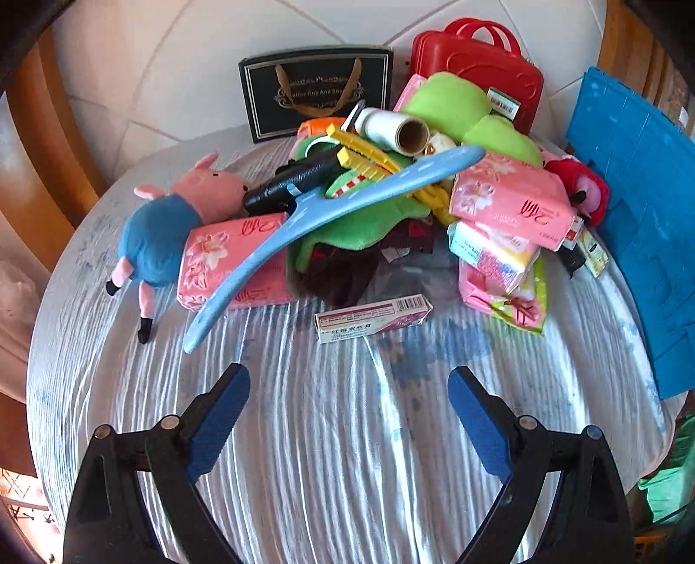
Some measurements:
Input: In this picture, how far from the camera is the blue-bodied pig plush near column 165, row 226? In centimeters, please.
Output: It's 22cm away.
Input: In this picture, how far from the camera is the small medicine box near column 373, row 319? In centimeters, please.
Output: It's 22cm away.
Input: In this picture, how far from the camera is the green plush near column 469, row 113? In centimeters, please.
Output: It's 23cm away.
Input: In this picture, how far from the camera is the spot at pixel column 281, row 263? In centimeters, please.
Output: It's 22cm away.
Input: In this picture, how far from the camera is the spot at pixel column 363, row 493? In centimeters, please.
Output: It's 17cm away.
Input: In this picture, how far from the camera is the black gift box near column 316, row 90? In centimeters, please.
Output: It's 37cm away.
